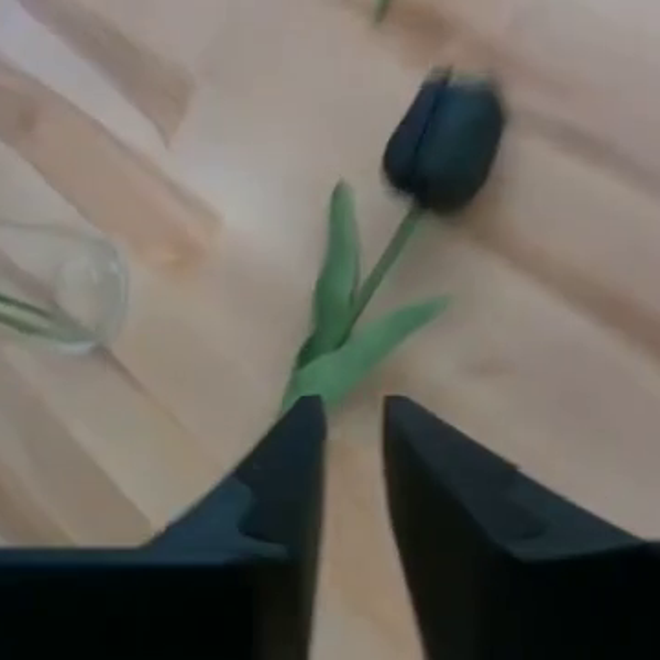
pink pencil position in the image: Can't see any pink pencil
the dark tulip at (446, 136) forward distance from tips along the gripper's axis: 9.7cm
